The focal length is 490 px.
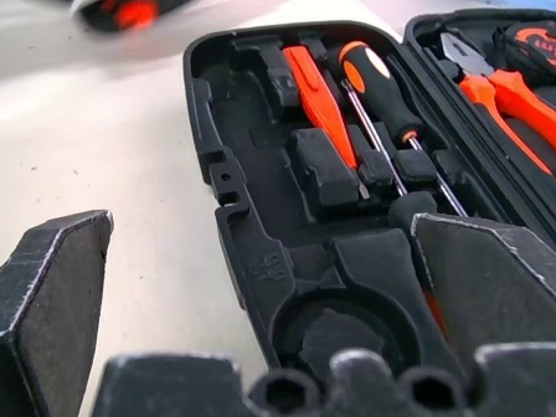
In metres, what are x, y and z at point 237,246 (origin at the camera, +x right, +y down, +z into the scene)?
(-0.016, 0.015, 0.193)

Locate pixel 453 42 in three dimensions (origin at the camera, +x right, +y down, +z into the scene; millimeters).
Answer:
(103, -98, 302)

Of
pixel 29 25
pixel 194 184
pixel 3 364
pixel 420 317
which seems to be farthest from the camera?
pixel 29 25

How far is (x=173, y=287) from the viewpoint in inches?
7.58

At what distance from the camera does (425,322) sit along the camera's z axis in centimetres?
17.8

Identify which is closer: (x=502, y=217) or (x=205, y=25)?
(x=502, y=217)

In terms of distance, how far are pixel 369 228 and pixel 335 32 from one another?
0.441 ft

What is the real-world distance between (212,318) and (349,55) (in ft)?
0.568

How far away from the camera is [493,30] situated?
315 millimetres

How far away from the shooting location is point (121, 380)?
0.051 meters

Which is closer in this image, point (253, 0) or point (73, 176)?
point (73, 176)

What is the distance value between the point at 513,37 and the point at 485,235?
26.1 cm

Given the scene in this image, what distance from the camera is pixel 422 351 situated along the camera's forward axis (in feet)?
0.561

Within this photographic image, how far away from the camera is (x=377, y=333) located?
7.08 inches

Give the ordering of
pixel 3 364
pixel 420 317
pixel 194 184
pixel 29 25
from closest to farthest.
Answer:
pixel 3 364 → pixel 420 317 → pixel 194 184 → pixel 29 25

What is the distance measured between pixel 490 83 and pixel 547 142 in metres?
0.043

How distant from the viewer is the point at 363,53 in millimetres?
282

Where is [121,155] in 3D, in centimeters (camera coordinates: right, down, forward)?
(-7.8, -2.6, 23.8)

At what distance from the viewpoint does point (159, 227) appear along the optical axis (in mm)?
212

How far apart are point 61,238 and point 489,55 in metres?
0.295

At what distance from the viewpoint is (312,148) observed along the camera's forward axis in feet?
0.758

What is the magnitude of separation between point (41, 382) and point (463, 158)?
21.7 cm
